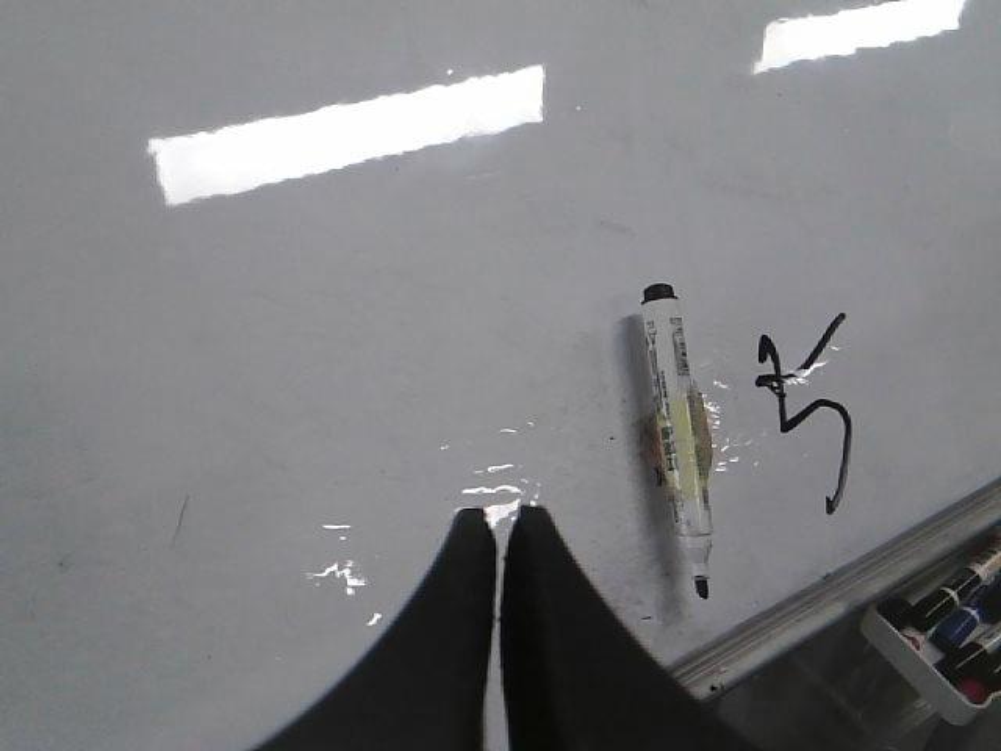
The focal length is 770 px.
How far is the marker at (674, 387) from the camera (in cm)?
33.5
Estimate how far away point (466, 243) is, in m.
0.33
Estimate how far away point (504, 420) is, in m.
0.32
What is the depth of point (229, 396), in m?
0.28
